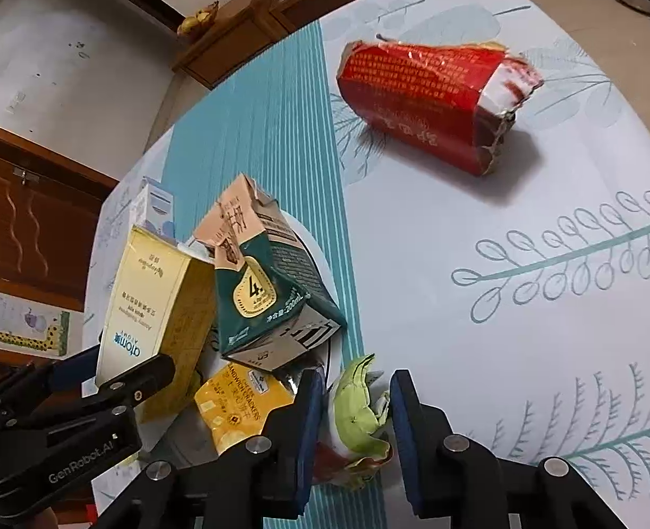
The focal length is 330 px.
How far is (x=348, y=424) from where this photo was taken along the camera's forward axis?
10.4 cm

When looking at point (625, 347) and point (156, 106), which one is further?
point (156, 106)

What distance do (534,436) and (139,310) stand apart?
0.213 m

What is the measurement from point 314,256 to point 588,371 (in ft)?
0.487

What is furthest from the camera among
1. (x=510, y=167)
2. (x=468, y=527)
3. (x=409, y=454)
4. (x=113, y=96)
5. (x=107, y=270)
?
(x=113, y=96)

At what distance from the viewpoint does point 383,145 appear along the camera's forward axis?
185 millimetres

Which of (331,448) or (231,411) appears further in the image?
(231,411)

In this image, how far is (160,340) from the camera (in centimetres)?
17.5

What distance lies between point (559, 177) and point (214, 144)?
0.964 feet

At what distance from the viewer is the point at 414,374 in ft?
0.457

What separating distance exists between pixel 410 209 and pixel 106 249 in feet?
1.436

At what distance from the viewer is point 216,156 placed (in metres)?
0.294

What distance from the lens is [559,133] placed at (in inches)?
4.99

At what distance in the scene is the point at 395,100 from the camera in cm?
14.3

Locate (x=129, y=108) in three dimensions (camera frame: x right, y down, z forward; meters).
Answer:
(-1.623, -1.323, 2.213)

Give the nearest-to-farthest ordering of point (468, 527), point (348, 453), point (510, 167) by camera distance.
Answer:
point (468, 527)
point (348, 453)
point (510, 167)

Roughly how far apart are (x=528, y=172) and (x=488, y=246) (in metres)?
0.043

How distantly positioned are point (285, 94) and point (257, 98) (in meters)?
0.041

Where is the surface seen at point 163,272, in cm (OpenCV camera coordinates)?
(-9.1, 0.3, 17.3)

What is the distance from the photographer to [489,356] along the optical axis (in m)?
0.124

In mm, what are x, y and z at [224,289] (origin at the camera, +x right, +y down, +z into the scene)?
(-48, 11, 154)

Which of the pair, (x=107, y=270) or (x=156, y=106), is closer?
(x=107, y=270)

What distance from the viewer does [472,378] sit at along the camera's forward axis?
125mm
